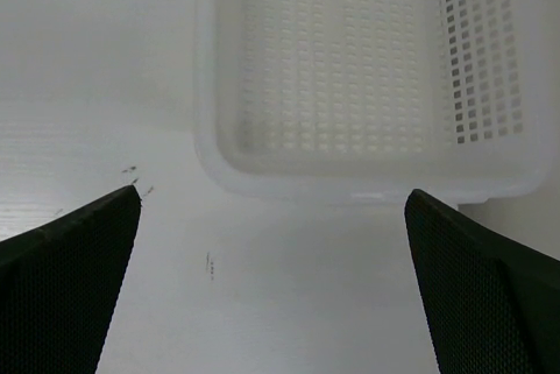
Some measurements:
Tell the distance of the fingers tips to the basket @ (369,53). 31.8 cm
